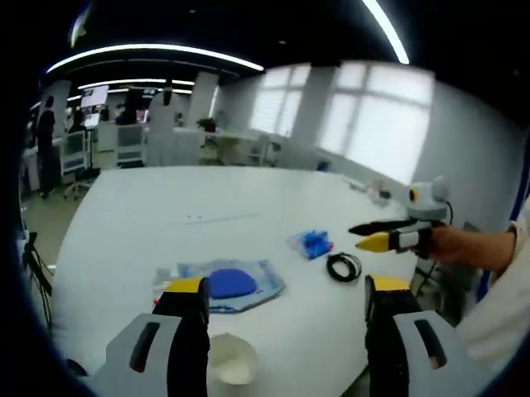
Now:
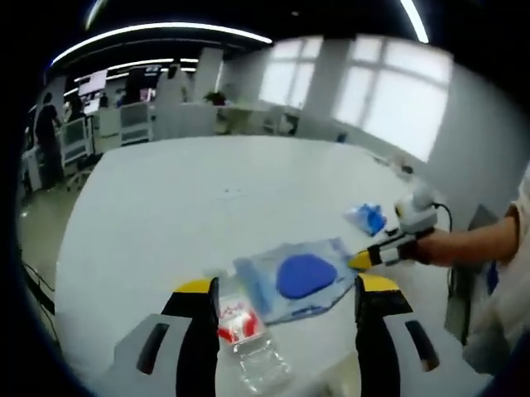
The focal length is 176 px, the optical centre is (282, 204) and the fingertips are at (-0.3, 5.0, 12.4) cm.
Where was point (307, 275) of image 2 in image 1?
[230, 283]
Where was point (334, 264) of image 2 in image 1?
[257, 279]
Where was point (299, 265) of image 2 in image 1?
[224, 276]
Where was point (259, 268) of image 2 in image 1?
[194, 273]
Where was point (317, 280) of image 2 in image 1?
[237, 289]
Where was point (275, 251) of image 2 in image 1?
[209, 263]
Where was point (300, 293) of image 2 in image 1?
[219, 295]
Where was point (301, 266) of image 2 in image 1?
[225, 277]
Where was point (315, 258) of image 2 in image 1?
[240, 272]
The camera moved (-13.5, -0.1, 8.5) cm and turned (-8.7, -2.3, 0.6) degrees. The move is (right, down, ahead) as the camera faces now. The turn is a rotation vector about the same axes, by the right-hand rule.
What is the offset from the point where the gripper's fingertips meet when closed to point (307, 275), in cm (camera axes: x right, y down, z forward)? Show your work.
Match in image 1: (230, 283)
Lens distortion: too large to triangulate
Estimated depth ≈ 27.0 cm
Right of the camera ≈ 4.0 cm
Down from the camera ≈ 11.6 cm
From the fingertips = (right, down, depth) − fingertips = (4.0, 11.6, 27.0) − (-0.3, 5.0, 12.4) = (4.3, 6.6, 14.6) cm
Would closing now pinch that exact spot? no
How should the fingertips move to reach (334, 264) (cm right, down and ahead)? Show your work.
Match in image 1: (257, 279)
Lens distortion: too large to triangulate
Estimated depth ≈ 30.3 cm
Right of the camera ≈ 9.5 cm
Down from the camera ≈ 11.1 cm
From the fingertips = (right, down, depth) − fingertips = (9.5, 11.1, 30.3) − (-0.3, 5.0, 12.4) = (9.8, 6.1, 17.9) cm
Would closing now pinch that exact spot? no
